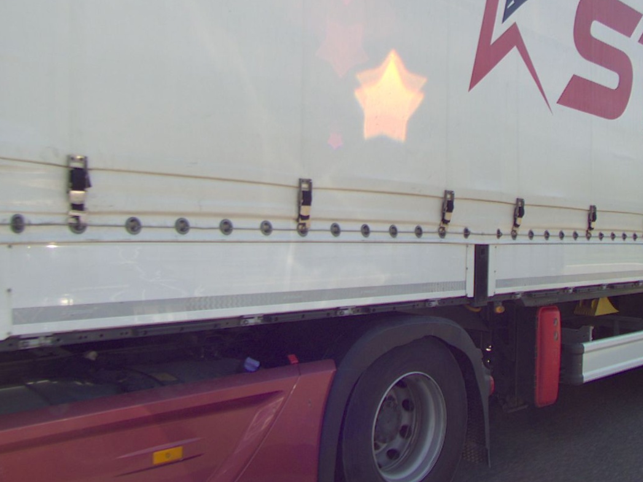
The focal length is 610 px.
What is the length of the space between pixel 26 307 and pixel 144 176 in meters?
0.61

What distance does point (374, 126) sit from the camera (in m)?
2.98

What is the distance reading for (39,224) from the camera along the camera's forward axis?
203cm

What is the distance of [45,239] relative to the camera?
2040 mm

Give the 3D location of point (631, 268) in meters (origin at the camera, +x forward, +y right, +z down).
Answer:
(4.85, 2.46, 0.21)

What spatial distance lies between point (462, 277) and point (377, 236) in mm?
625

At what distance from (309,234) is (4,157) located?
50.6 inches

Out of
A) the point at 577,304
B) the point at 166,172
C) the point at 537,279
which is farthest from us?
the point at 577,304

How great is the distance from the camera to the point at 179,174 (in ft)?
7.55

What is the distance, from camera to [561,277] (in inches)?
162

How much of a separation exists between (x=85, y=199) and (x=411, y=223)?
170cm

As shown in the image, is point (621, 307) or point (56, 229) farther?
point (621, 307)

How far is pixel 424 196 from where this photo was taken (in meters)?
3.25

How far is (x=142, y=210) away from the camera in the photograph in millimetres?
2319

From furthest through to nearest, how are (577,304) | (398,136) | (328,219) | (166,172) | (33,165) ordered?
(577,304) > (398,136) > (328,219) > (166,172) > (33,165)

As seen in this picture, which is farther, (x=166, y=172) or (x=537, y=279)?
(x=537, y=279)

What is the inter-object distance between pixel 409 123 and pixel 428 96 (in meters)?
0.20

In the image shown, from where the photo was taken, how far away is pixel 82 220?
6.96 feet

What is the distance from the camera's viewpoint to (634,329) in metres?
5.70

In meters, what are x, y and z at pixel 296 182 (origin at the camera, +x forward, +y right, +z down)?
(2.68, -0.11, -0.25)

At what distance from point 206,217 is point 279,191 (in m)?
0.37

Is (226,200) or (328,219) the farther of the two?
(328,219)

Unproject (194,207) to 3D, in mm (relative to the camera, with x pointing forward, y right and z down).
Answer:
(2373, -494, -126)
